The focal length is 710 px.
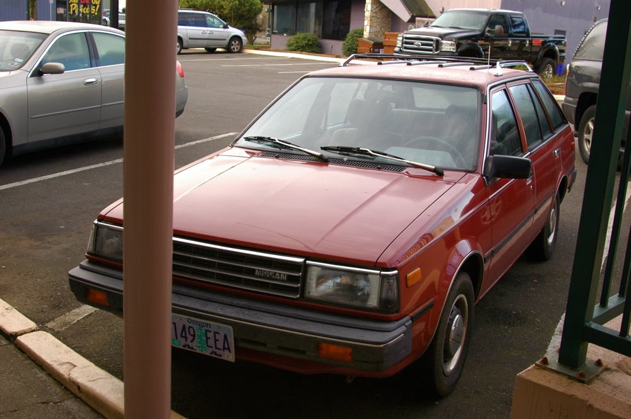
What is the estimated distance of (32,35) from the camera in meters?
8.70

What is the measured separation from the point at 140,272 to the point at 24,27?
7480mm

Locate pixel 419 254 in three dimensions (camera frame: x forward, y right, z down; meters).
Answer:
(3.40, 0.50, 0.22)

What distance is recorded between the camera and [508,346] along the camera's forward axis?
4.49 meters

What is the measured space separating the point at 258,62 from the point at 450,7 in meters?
9.69

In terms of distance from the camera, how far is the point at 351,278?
3.26 m

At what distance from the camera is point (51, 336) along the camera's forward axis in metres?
4.30

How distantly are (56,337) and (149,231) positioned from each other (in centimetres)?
232

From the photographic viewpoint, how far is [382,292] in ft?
10.5

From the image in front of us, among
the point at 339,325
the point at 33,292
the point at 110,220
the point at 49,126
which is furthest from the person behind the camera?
the point at 49,126

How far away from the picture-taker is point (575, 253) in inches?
94.2

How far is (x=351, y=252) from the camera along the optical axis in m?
3.29

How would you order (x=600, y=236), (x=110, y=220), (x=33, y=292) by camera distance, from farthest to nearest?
(x=33, y=292) → (x=110, y=220) → (x=600, y=236)

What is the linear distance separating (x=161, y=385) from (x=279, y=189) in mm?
1578

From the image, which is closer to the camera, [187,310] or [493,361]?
[187,310]

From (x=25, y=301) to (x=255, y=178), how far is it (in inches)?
76.5

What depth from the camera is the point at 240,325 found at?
10.7ft

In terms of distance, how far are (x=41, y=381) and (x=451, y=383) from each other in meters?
2.26

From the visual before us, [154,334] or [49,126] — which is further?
[49,126]

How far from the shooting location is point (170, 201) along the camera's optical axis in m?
2.48

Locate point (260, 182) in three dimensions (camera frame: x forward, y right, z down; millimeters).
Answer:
(4117, -322, -156)

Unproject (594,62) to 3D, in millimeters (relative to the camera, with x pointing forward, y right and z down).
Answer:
(9734, 3845, -2020)

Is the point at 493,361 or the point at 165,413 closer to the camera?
the point at 165,413
